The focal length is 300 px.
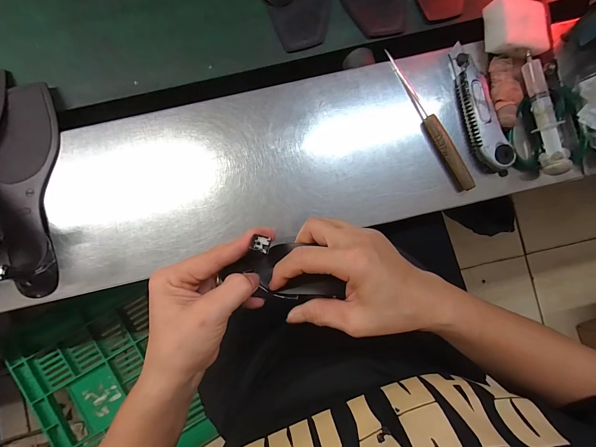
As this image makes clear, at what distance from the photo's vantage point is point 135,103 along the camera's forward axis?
0.39 m

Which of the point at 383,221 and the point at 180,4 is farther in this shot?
the point at 180,4

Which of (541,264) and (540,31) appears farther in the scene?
(541,264)

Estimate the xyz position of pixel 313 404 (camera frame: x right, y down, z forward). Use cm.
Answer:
(1.2, 13.4, 21.8)

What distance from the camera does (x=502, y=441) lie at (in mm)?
164

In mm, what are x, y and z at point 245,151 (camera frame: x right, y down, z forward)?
(-64, -87, 365)

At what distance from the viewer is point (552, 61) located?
35.6cm

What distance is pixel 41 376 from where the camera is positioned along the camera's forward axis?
1.909 feet

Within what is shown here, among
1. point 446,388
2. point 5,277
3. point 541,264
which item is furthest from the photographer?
point 541,264

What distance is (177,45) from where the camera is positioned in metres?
0.40

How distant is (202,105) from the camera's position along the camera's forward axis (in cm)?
36.7

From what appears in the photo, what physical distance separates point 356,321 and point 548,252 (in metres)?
1.31

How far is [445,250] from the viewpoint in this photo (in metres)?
0.43

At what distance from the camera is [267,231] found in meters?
0.26

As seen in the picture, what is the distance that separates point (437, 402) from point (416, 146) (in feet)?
0.91

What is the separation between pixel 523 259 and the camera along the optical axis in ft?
3.83

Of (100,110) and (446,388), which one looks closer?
(446,388)

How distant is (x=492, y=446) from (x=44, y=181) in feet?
1.62

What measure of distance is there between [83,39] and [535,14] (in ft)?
1.86

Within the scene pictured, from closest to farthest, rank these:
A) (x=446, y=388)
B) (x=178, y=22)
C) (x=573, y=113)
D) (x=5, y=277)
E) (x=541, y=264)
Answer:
(x=446, y=388) → (x=5, y=277) → (x=573, y=113) → (x=178, y=22) → (x=541, y=264)

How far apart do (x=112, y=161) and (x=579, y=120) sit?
574mm

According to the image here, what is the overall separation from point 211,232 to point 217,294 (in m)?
0.15

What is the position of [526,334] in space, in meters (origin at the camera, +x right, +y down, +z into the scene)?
(0.200, 0.097, 0.249)
